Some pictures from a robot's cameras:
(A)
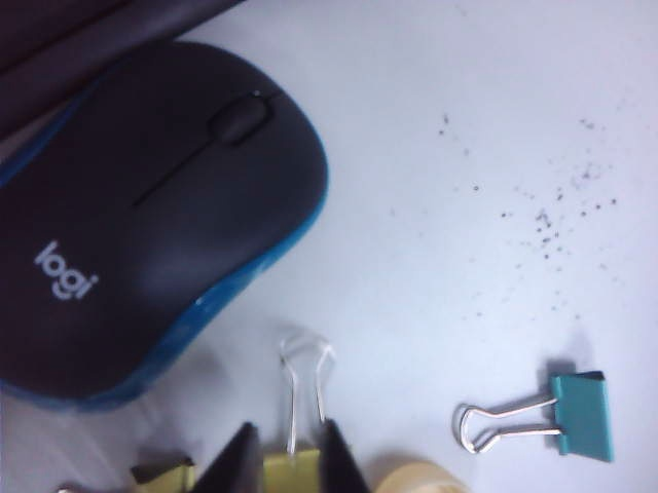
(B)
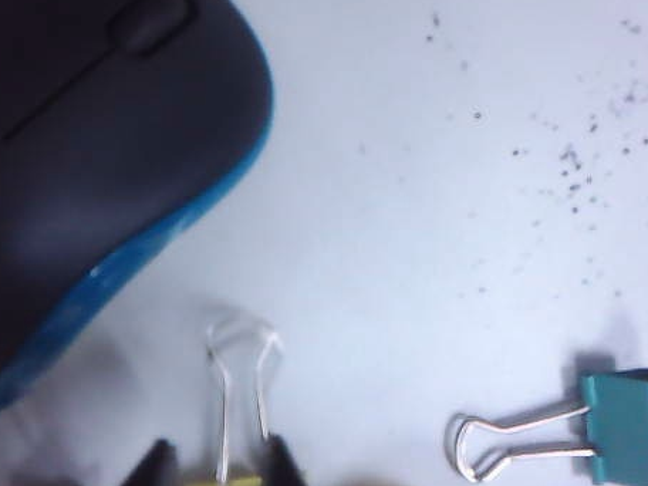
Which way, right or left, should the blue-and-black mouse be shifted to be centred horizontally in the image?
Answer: right
